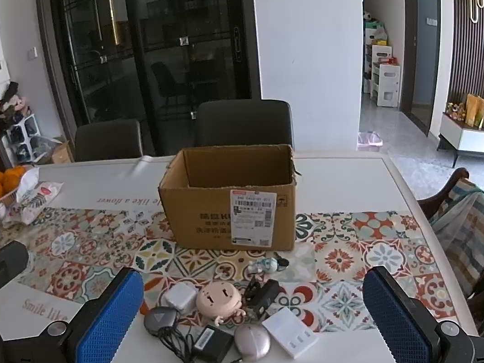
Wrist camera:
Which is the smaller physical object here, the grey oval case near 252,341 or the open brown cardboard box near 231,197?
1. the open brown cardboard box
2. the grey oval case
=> 2. the grey oval case
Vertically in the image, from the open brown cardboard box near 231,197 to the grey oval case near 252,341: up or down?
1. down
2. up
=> 1. down
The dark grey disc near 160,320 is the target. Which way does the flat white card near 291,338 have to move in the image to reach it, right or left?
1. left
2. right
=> 1. left
